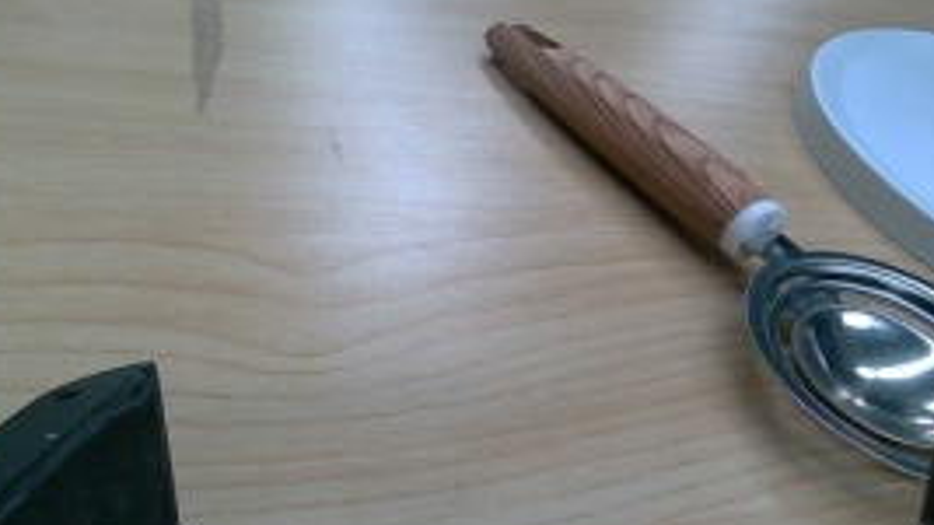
The scoop at column 869, row 337 is at a depth of 18 centimeters.
Relative to the camera, the handle at column 676, row 169 sits at a depth of 20 centimeters.
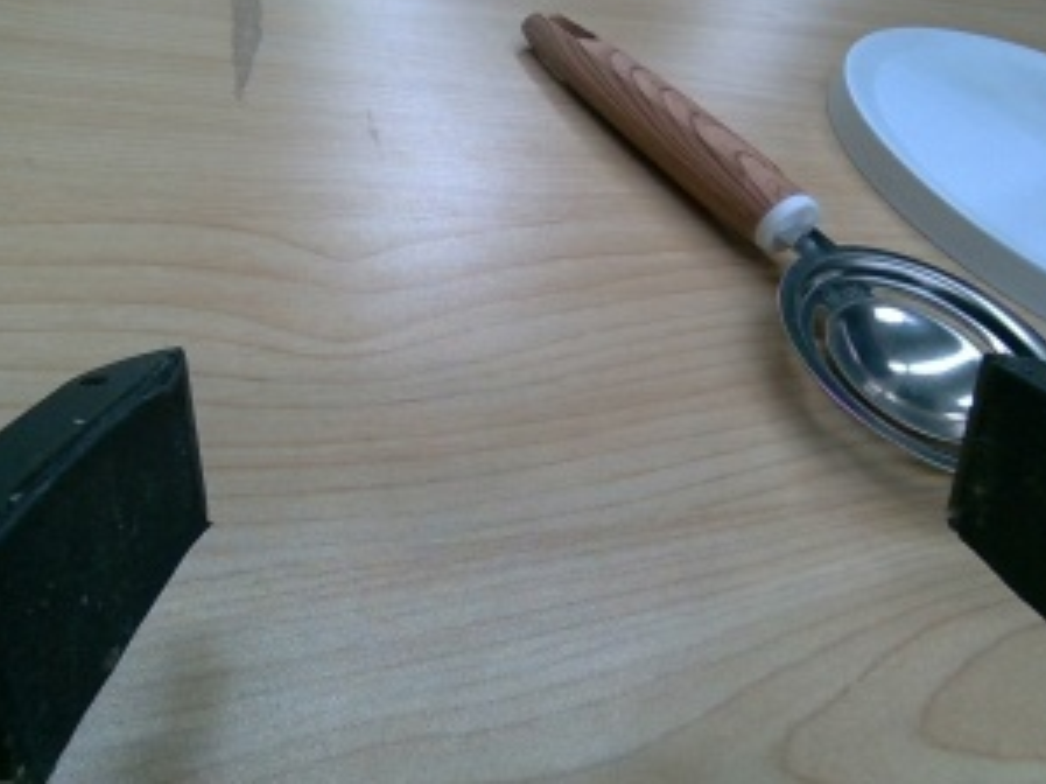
The handle at column 722, row 169 is at a depth of 20 centimeters.
Relative to the camera, the scoop at column 897, row 327 sits at a depth of 18 centimeters.
